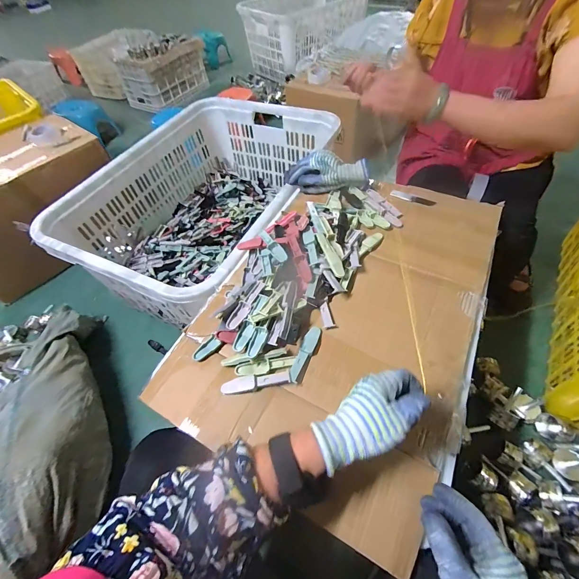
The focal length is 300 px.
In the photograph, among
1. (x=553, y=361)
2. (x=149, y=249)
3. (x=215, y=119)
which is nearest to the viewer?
(x=553, y=361)

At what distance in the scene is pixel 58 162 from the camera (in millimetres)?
1037

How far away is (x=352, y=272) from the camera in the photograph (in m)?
0.567

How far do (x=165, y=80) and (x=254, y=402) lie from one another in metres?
2.346

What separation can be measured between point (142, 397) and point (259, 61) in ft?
8.388

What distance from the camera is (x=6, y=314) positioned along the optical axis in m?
1.124

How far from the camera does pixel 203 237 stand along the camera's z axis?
1126mm

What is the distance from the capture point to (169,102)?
2.100 m

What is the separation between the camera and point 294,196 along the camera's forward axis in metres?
0.750

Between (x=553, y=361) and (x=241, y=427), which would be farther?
(x=553, y=361)

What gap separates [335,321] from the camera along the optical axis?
519 millimetres

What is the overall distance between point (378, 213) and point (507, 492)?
686 mm

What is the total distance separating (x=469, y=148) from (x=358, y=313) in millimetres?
625

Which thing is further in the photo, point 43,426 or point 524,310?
point 524,310

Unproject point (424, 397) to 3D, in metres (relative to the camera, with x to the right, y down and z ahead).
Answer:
(0.148, 0.118, 0.328)

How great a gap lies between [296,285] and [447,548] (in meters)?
0.374

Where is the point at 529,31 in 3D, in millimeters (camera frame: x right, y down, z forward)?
(477, -513, 595)

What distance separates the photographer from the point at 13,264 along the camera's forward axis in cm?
128.1

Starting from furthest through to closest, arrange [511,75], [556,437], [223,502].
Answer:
[556,437]
[511,75]
[223,502]

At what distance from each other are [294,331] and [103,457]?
2.019 feet

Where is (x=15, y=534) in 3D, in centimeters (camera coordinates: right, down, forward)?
(-48.8, 43.7, 53.5)

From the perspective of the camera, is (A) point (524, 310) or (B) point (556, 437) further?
(A) point (524, 310)

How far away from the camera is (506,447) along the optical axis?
703 mm
